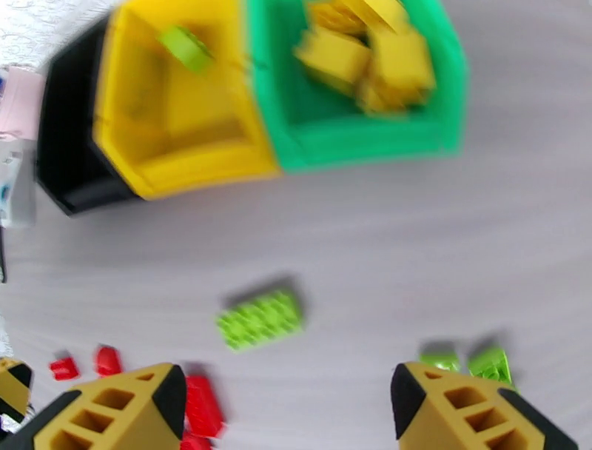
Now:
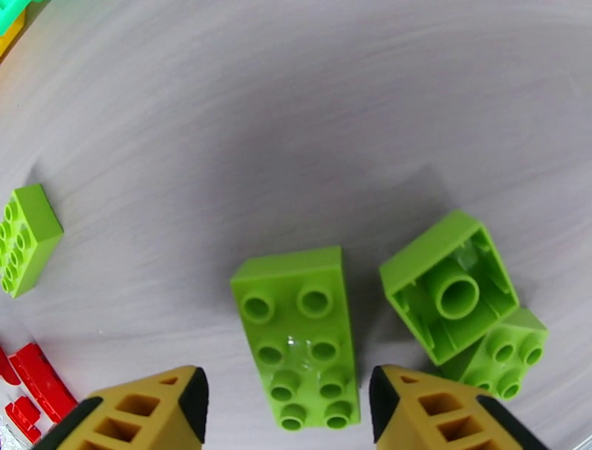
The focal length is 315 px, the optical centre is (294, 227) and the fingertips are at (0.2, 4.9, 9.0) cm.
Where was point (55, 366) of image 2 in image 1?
[227, 395]
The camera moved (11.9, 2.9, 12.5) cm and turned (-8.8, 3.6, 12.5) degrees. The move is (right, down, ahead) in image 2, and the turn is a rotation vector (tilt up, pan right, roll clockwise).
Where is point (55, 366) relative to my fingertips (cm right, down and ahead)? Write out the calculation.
Match in image 1: (227, 395)
Lens distortion: too large to triangulate
Depth by eye ≈ 15.0 cm
Right of the camera ≈ -17.0 cm
Down from the camera ≈ 9.9 cm
Offset = (right, down, depth) − fingertips = (-17.0, 9.9, 15.0) − (0.2, 4.9, 9.0) = (-17.2, 5.0, 6.0) cm
Would closing now pinch that exact spot? no
